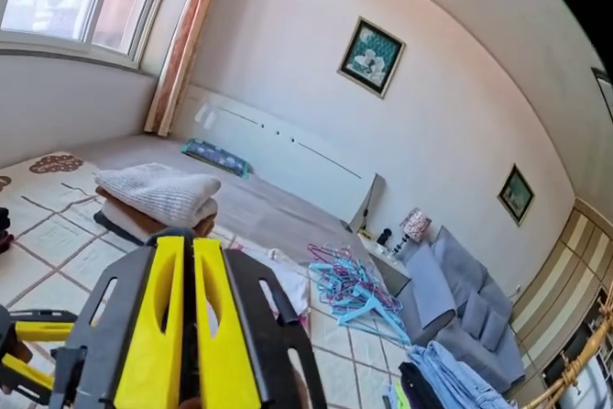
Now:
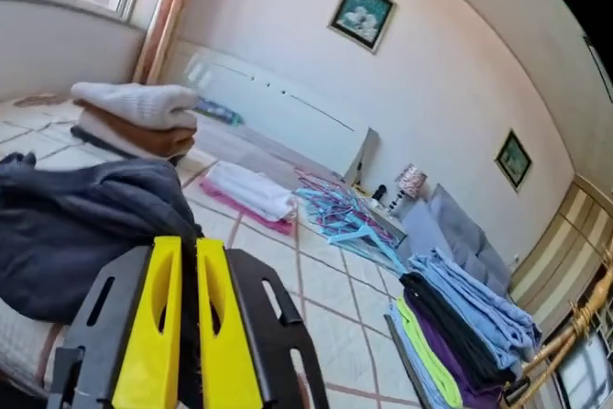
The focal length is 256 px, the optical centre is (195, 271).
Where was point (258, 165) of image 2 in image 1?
[272, 233]
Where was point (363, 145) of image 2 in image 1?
[369, 191]
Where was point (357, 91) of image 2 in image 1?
[365, 137]
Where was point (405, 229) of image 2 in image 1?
[409, 273]
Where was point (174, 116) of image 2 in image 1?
[200, 214]
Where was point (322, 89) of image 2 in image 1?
[331, 136]
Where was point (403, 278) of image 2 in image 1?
[402, 365]
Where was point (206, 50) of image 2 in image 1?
[217, 96]
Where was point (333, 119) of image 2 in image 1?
[340, 167]
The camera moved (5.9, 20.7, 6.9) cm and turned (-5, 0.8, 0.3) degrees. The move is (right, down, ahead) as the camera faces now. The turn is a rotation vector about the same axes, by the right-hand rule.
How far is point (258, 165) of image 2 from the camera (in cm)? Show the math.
Match in image 1: (272, 233)
Lens distortion: too large to triangulate
Depth ≈ 113.6 cm
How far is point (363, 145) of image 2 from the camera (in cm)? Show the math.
Match in image 1: (369, 191)
Lens distortion: too large to triangulate
Depth ≈ 174.1 cm
